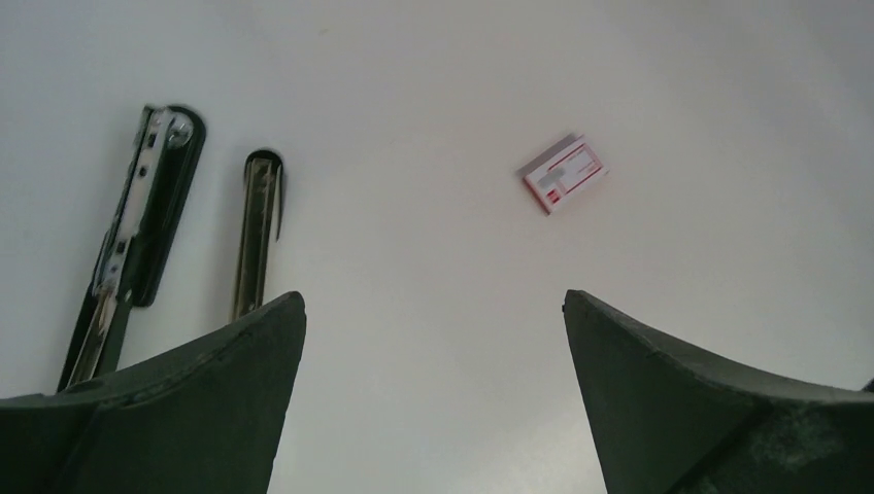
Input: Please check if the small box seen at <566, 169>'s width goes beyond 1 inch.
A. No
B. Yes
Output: B.
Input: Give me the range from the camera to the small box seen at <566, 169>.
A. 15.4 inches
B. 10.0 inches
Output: A.
